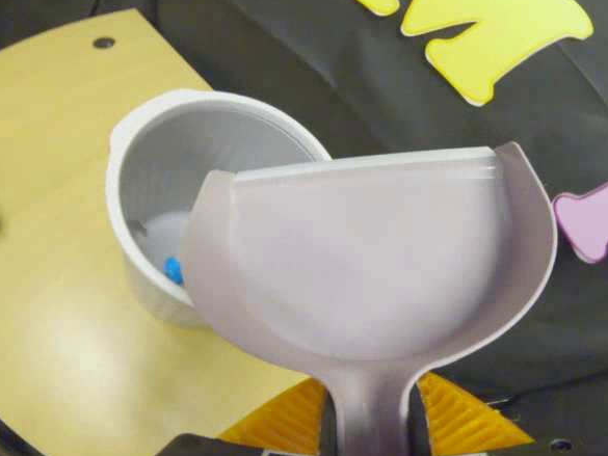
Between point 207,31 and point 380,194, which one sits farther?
point 207,31

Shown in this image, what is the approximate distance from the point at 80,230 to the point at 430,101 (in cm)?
44.3

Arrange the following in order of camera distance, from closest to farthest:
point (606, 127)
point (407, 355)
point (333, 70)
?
point (407, 355) < point (606, 127) < point (333, 70)

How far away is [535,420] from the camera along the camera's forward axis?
0.530 m

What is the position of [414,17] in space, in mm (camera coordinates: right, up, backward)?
(122, 310, -345)

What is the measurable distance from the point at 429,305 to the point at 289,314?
64mm

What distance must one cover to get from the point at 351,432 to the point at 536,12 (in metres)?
0.478

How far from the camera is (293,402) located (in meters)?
0.110

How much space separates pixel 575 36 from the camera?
0.249m

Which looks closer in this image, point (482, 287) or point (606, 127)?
point (482, 287)

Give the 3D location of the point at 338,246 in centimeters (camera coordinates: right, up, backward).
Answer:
(1.6, -1.0, -16.1)

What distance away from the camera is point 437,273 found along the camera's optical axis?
0.468 feet

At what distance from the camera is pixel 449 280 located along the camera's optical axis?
0.458 feet

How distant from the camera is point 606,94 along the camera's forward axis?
26.1 cm

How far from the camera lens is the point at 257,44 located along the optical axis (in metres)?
0.475

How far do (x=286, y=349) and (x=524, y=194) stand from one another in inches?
5.46

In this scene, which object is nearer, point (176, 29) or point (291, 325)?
point (291, 325)

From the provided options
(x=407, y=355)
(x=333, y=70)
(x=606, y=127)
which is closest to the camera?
(x=407, y=355)

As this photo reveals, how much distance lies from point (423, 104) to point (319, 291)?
0.366 m

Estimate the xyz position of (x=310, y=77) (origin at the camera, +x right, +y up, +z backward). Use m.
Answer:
(0.000, 0.253, -0.466)

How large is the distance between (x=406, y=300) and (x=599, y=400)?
2.354ft

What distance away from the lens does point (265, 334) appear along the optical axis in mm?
146

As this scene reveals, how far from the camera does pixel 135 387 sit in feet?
0.894
